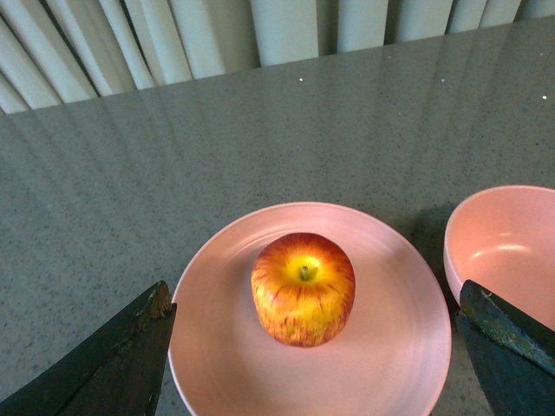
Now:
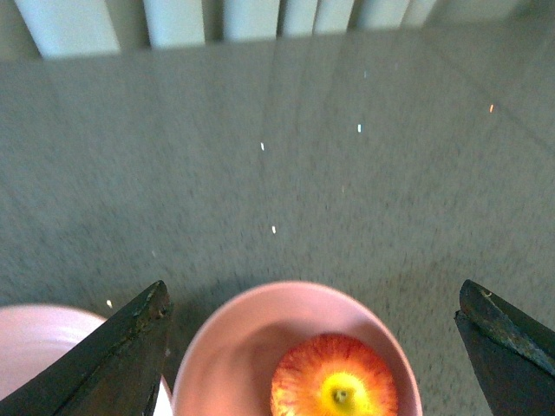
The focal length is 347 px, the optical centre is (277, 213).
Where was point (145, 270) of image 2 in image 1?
[374, 195]
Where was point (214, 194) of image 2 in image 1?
[417, 147]
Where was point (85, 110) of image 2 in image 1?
[302, 96]
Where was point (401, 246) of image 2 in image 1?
out of view
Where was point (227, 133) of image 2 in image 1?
[417, 106]
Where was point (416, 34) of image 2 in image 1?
out of view
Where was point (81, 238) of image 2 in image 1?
[322, 174]
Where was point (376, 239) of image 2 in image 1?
out of view
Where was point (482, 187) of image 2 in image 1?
out of view
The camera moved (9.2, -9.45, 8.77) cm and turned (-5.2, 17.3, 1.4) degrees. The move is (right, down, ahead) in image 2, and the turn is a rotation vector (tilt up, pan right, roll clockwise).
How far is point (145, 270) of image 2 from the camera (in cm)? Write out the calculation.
In image 1: (374, 195)
Lens distortion: small
With the camera's turn undone = (374, 195) rotated by (5.2, -17.3, -1.4) degrees = (266, 163)
Shift in x = 266 - 145 = 121 px
Pixels from centre = 266 - 277 = -11 px
Depth = (focal length · move right - pixels from centre · move ahead) / shift = (347 · 9.2 - (-11) · 8.77) / 121 = (3192.4 - (-96.47)) / 121 = 3288.87 / 121 = 27.2 cm
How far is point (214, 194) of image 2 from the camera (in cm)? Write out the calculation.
In image 1: (417, 147)
Lens distortion: small
With the camera's turn undone = (417, 147) rotated by (5.2, -17.3, -1.4) degrees = (305, 117)
Shift in x = 305 - 214 = 91 px
Pixels from centre = 305 - 277 = 28 px
Depth = (focal length · move right - pixels from centre · move ahead) / shift = (347 · 9.2 - 28 · 8.77) / 91 = (3192.4 - 245.56) / 91 = 2946.84 / 91 = 32.4 cm
